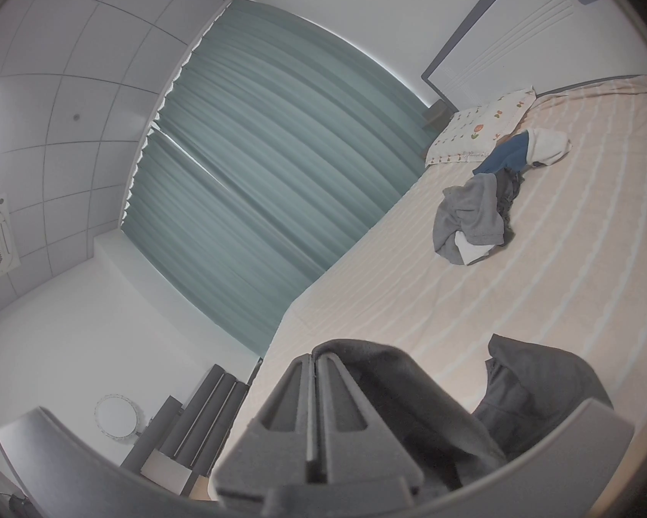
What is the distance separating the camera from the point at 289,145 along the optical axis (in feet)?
4.910

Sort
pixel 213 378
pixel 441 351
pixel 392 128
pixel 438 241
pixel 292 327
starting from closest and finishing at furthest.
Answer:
1. pixel 441 351
2. pixel 438 241
3. pixel 292 327
4. pixel 392 128
5. pixel 213 378

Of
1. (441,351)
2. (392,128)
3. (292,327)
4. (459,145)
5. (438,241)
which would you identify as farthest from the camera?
(392,128)

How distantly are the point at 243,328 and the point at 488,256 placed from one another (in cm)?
257.3

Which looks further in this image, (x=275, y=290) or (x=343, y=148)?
(x=275, y=290)

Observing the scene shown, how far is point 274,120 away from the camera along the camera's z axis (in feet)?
4.656

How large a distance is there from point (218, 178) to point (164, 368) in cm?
226.6

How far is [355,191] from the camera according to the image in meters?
1.593

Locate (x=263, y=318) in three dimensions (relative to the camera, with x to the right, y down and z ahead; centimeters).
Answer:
(-70.8, 70.5, 223.6)

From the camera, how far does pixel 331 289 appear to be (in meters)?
1.161

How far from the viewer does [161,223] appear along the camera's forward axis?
1.933 metres

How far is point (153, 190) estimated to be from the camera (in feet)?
5.828

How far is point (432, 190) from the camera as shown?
906 mm

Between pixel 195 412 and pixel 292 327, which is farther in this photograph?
pixel 195 412

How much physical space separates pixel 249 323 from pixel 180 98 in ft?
8.820

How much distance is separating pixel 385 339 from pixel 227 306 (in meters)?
2.233

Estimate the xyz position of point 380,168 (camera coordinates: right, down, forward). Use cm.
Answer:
(47.4, -73.1, 150.1)

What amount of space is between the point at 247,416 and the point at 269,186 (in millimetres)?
1655

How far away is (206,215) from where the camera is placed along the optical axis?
1.827 m

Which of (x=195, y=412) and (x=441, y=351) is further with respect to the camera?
(x=195, y=412)

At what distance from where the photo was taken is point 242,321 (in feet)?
7.562

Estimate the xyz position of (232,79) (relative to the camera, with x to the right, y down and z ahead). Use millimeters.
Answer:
(-803, -1626, 1278)

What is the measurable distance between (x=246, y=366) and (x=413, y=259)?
2.531 meters
